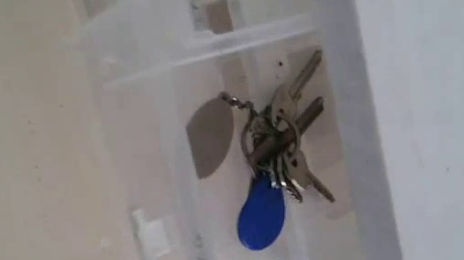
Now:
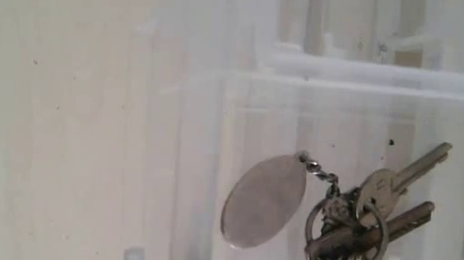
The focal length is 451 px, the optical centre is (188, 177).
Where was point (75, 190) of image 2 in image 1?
out of view
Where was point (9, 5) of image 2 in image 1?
out of view
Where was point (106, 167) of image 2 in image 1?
out of view
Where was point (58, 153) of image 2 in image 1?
out of view
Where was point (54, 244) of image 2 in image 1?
out of view
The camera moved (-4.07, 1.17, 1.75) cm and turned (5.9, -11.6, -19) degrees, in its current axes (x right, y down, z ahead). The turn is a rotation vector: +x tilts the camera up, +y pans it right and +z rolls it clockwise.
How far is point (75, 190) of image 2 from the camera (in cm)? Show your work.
In image 1: out of view, so can't triangulate
Depth by eye: about 29.0 cm
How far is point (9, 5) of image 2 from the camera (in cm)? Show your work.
In image 1: out of view, so can't triangulate
Depth by eye: about 26.8 cm
